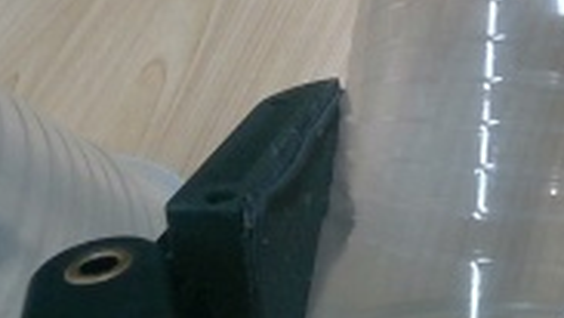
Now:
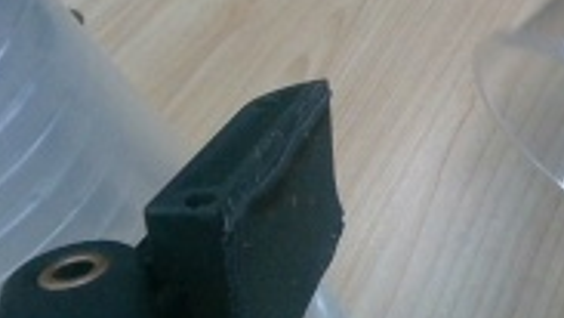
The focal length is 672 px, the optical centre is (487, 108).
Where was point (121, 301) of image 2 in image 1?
on the gripper
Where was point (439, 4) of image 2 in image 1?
out of view
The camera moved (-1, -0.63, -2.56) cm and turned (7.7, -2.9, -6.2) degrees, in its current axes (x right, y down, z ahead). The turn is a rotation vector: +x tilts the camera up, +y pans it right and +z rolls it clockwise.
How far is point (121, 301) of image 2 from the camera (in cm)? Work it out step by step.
In image 1: it moves with the camera, so can't triangulate
Depth by eye ~ 6.2 cm
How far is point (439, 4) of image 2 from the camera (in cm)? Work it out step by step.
In image 1: out of view, so can't triangulate
Depth by eye ~ 35.2 cm
